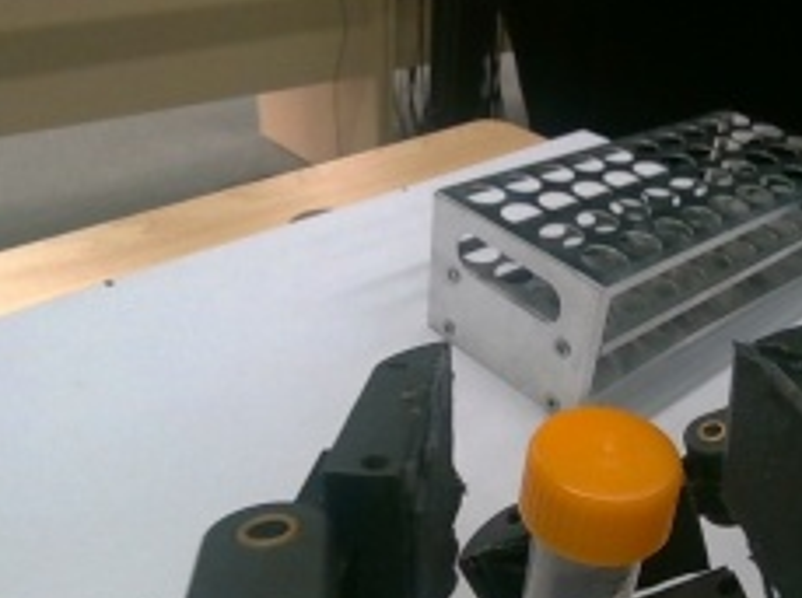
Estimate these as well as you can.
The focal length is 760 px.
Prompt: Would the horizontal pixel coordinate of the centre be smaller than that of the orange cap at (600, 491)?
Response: Yes

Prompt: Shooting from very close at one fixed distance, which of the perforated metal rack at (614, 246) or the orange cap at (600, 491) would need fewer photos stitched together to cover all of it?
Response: The orange cap

